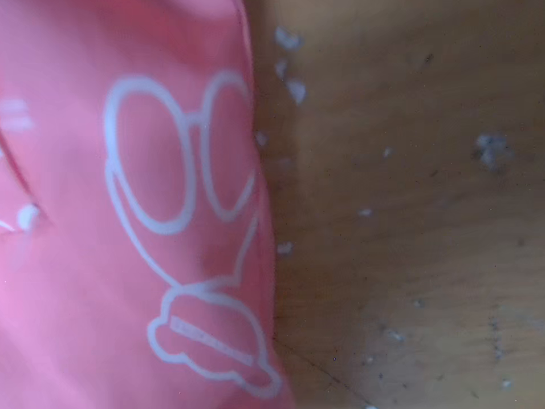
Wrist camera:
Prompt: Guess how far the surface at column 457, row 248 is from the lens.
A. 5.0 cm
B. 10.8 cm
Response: B

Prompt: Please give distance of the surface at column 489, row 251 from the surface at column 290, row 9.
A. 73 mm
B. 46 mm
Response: A

